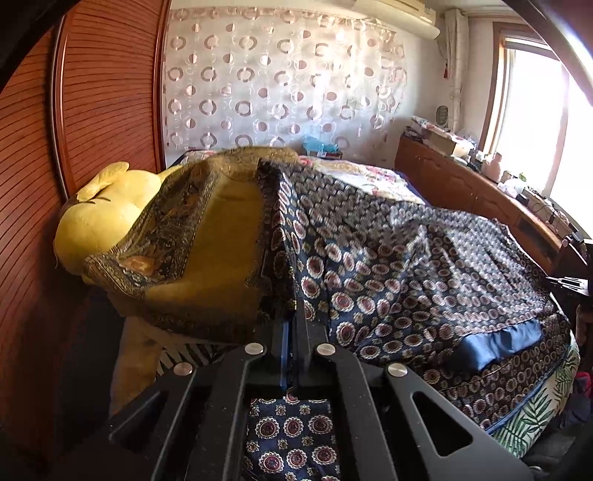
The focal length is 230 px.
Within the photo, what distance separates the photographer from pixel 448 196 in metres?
1.45

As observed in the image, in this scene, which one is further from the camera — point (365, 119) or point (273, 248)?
point (365, 119)

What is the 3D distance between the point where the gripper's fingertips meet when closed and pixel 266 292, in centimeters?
1.7

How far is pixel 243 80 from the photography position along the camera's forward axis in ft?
4.87

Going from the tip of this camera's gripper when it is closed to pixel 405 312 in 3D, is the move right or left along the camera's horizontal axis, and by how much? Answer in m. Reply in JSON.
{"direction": "right", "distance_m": 0.101}

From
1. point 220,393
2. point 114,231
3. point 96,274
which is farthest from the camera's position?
point 114,231

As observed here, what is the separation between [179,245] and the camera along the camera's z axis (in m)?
0.17

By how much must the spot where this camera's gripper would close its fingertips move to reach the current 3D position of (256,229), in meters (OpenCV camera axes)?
(-0.028, -0.050, 0.052)

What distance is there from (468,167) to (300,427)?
1.99 m

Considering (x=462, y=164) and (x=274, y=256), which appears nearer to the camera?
(x=274, y=256)

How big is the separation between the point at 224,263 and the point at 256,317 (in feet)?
0.15

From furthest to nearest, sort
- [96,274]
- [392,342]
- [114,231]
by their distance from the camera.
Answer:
[114,231] > [392,342] > [96,274]

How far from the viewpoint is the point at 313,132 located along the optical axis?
1.85 meters

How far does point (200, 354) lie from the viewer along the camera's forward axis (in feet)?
0.48

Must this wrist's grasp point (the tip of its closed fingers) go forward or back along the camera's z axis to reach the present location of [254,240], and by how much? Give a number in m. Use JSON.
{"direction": "forward", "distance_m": 0.042}

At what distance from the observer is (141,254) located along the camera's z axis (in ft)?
0.55

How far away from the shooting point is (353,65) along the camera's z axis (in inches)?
57.68

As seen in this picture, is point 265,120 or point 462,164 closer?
point 462,164

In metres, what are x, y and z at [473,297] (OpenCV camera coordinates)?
(0.217, 0.057, 0.206)

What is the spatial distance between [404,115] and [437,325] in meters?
2.35

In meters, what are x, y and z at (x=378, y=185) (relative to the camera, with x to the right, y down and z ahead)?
(0.494, -0.361, 1.203)

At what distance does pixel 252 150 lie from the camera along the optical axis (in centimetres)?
31.3

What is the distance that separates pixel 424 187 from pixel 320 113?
112.6 centimetres

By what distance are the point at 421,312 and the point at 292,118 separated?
198.1 centimetres

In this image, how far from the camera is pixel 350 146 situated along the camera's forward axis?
1.95 meters

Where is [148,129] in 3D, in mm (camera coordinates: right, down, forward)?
(-662, -557, 806)

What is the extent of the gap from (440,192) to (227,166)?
1848mm
